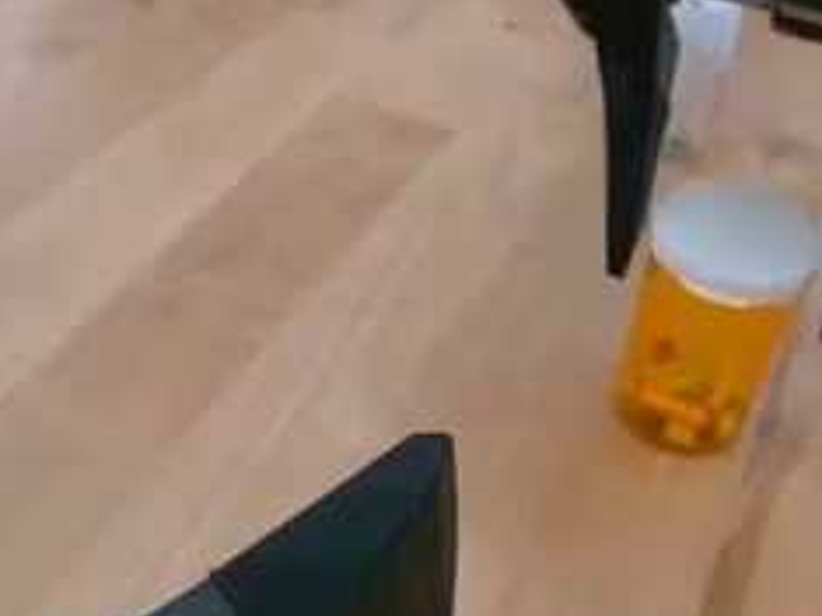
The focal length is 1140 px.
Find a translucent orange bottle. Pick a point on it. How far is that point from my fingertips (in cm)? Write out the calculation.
Where the fingertips would meet: pixel (660, 494), depth ≈ 11.0 cm
Translucent orange bottle: pixel (729, 232), depth ≈ 29.4 cm
Forward = object depth − fingertip depth = 29.4 − 11.0 = 18.4 cm
Right of the fingertips ≈ 3.5 cm
Down from the fingertips ≈ -3.5 cm
Distance = √(forward² + right² + down²) = √(18.4² + 3.5² + (-3.5)²) = 19.1 cm
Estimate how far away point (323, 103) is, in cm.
42.8
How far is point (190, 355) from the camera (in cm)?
31.7
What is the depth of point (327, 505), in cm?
8.8
